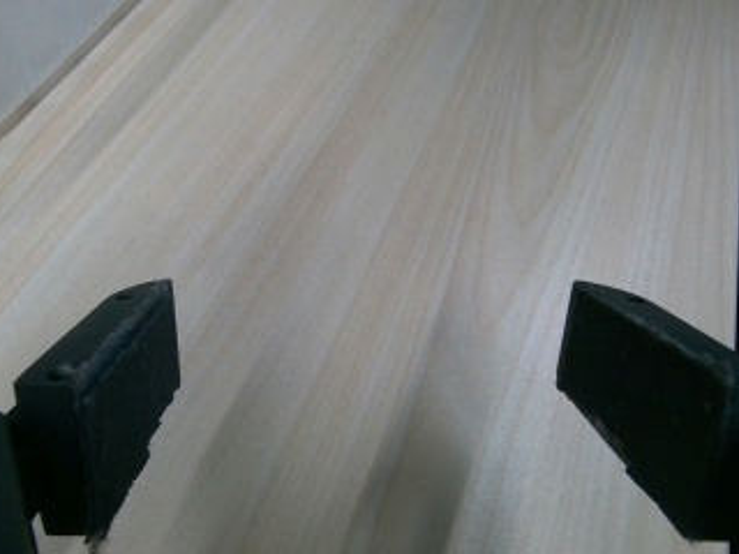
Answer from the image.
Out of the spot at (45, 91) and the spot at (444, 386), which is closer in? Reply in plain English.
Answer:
The spot at (444, 386), by the look of it.
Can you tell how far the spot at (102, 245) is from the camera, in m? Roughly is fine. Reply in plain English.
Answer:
Somewhere near 0.14 metres.
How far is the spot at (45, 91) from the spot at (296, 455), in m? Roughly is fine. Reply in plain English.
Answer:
My estimate is 0.14 metres.
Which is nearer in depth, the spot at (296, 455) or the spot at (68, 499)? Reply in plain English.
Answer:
The spot at (68, 499), it seems.
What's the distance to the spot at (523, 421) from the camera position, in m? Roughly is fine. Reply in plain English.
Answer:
The camera is 0.13 metres from the spot at (523, 421).
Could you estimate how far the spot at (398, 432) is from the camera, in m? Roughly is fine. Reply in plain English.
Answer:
Its depth is about 0.13 metres.
